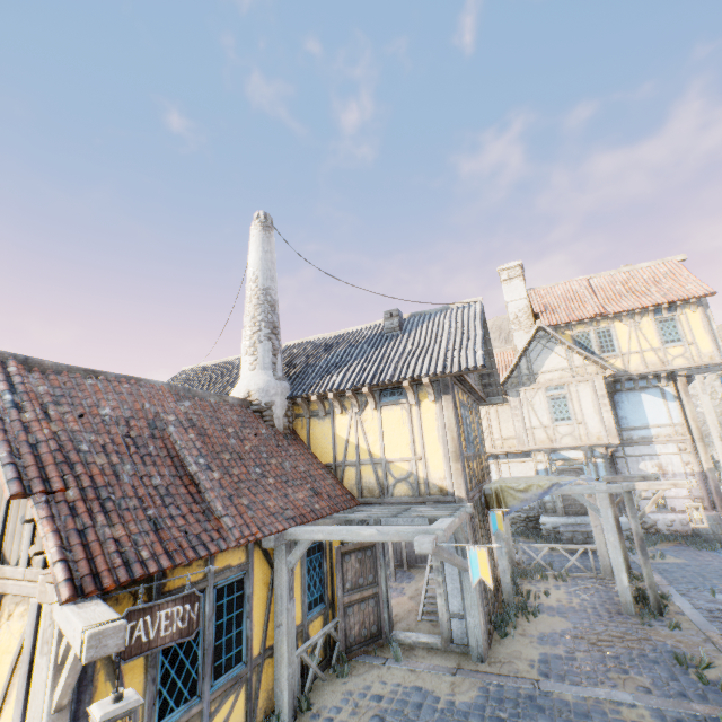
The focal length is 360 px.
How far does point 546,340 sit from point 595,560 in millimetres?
9720

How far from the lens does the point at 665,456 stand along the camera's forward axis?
1585 centimetres

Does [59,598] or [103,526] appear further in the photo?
[103,526]

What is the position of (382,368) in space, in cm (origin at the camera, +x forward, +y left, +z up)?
(973, -59, -20)

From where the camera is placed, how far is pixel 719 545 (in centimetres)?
1323

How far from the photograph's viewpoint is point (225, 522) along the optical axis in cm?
542

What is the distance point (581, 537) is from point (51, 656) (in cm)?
1654

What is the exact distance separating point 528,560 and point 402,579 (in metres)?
5.03

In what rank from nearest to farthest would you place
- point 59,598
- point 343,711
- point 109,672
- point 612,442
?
1. point 59,598
2. point 109,672
3. point 343,711
4. point 612,442

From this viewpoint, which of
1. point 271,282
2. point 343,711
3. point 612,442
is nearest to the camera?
point 343,711

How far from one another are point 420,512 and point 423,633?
3.64m

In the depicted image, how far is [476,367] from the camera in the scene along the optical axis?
816 cm

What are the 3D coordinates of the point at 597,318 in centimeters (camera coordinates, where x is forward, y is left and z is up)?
(1728, -1131, 203)

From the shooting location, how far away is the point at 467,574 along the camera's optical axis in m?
7.59

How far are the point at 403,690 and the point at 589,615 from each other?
538 cm

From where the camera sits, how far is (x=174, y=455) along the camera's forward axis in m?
6.11

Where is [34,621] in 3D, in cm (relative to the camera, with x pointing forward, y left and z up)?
(368, 333, -265)

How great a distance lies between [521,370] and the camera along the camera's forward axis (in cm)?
1841

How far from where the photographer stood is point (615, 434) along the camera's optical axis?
15.8 m

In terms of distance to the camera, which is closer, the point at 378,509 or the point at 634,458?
the point at 378,509

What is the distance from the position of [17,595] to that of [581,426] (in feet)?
61.3

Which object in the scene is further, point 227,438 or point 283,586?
point 227,438

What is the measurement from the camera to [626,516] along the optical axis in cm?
1581
